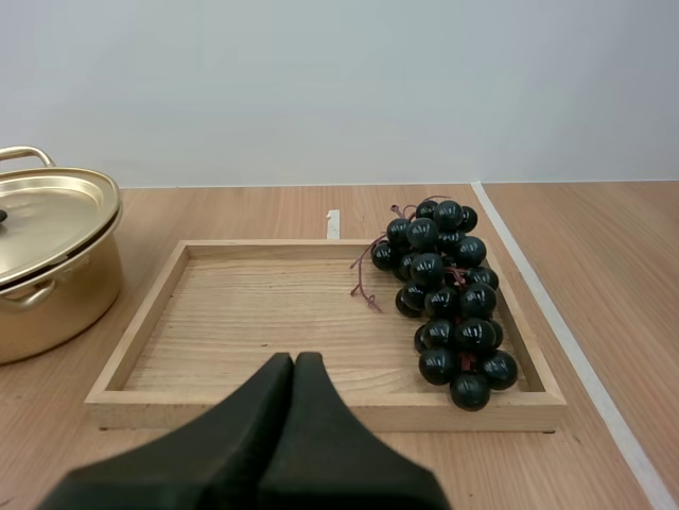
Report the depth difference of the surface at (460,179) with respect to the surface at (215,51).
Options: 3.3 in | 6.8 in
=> 3.3 in
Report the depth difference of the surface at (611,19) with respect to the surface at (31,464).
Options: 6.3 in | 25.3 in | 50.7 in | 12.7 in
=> 6.3 in
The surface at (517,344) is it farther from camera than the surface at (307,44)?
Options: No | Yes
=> No
